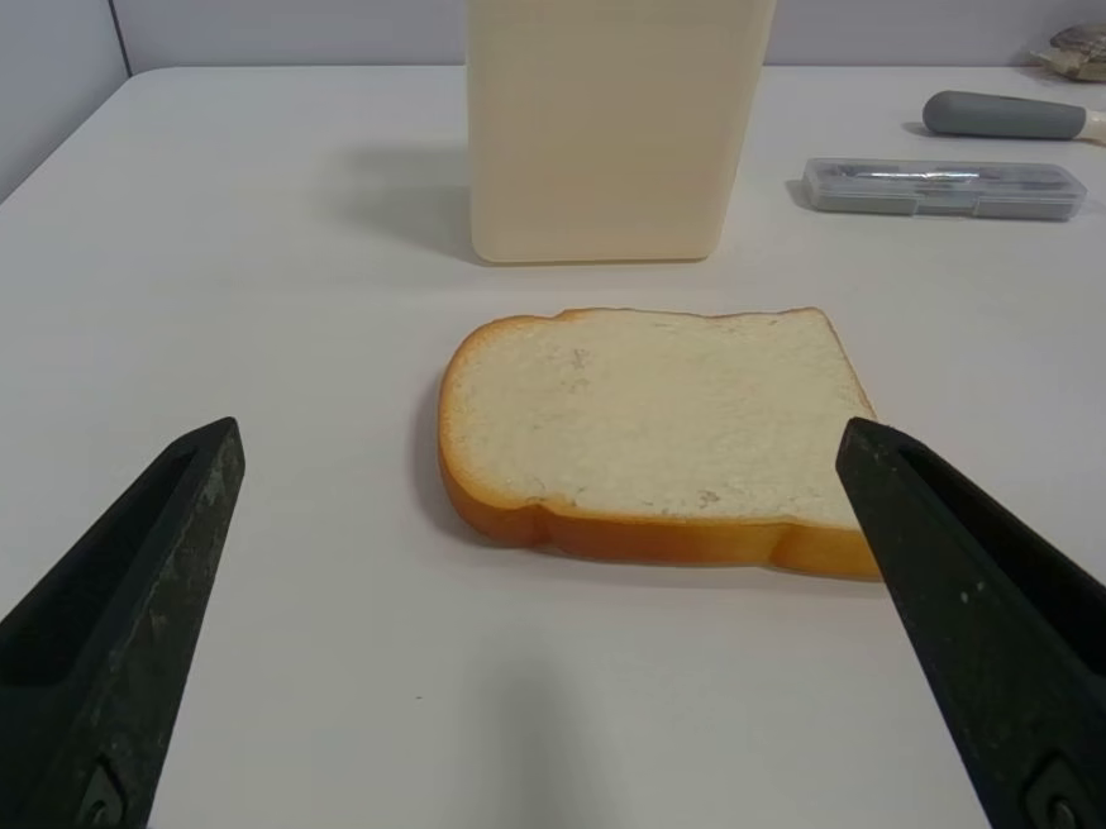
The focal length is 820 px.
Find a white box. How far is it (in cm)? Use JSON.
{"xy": [606, 127], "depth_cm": 31.3}
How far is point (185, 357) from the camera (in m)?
0.308
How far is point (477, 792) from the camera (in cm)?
18.1
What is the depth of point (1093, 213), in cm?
39.4
